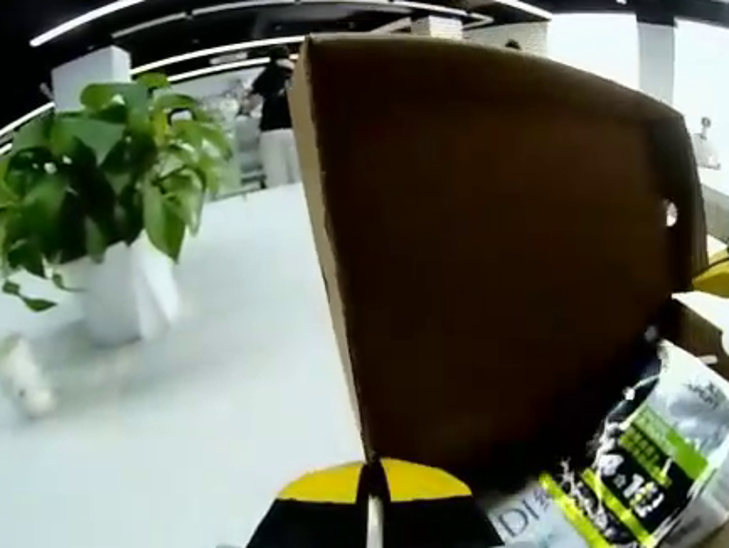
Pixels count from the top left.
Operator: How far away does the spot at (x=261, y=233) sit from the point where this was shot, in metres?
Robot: 0.639 meters.
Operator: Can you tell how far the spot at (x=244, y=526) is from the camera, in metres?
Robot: 0.185 meters.
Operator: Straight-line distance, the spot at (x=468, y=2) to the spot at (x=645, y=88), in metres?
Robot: 3.147 meters.
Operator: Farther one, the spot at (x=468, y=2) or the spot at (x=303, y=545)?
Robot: The spot at (x=468, y=2).
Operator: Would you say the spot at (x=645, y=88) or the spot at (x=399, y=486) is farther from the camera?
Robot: The spot at (x=645, y=88).
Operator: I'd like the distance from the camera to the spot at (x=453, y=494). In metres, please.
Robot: 0.079 meters.
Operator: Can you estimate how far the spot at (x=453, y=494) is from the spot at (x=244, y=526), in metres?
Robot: 0.185 meters.
